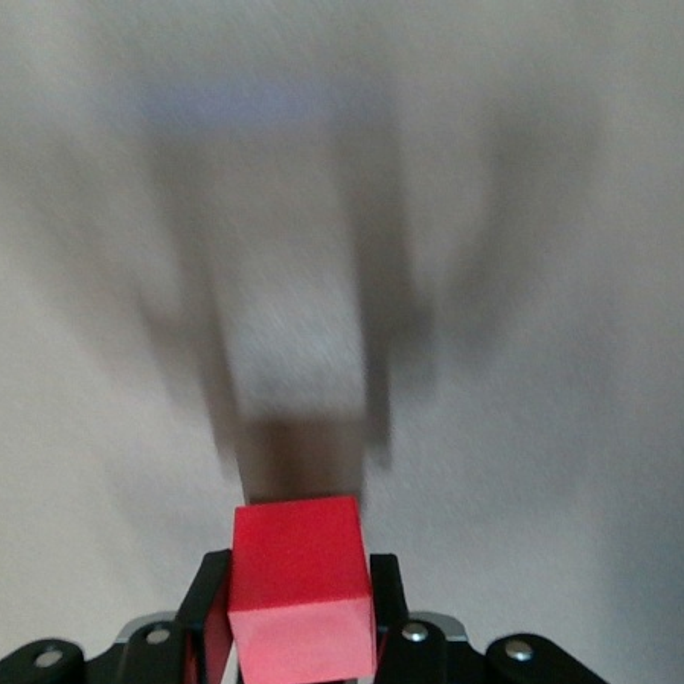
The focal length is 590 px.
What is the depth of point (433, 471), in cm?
19.3
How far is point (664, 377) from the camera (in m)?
0.177
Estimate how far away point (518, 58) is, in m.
0.132
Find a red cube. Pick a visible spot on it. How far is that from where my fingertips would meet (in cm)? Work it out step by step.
Where the fingertips would meet: pixel (301, 582), depth ≈ 16.4 cm
Red cube: pixel (297, 593), depth ≈ 14.1 cm
Ahead = object depth − fingertip depth = 14.1 − 16.4 = -2.3 cm
Right of the fingertips ≈ 0.1 cm
Down from the fingertips ≈ -0.6 cm
Distance = √(ahead² + right² + down²) = √((-2.3)² + 0.1² + (-0.6)²) = 2.4 cm
